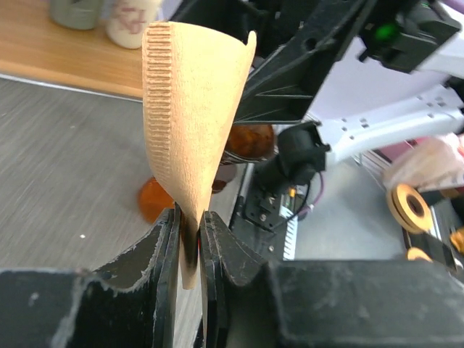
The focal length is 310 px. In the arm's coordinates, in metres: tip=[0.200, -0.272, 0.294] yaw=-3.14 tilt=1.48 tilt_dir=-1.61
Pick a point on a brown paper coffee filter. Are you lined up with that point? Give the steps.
Brown paper coffee filter: at (197, 61)
Spot straight below the gripper: (87, 316)
Gap right in the picture: about -0.027 m, after correcting for the viewing angle (in raw pixels, the point is right of the landing spot)
Gap up in the picture: about 0.020 m
Picture right, in the arm's axes = (cos(yaw), sin(yaw)) = (cos(-3.14), sin(-3.14)) = (-1.000, -0.002)
Picture up, in the arm's axes = (-sin(yaw), cos(yaw)) = (0.002, -1.000)
Move = gap right * picture right + gap up * picture up = -0.027 * (-1.000, -0.002) + 0.020 * (0.002, -1.000) = (0.027, -0.020) m
Target = tip + move = (0.200, -0.272) + (0.027, -0.020) = (0.227, -0.292) m
Distance to move = sqrt(0.027^2 + (-0.020)^2) = 0.034 m
Lined up (within 0.02 m)? 0.034 >= 0.02, so no
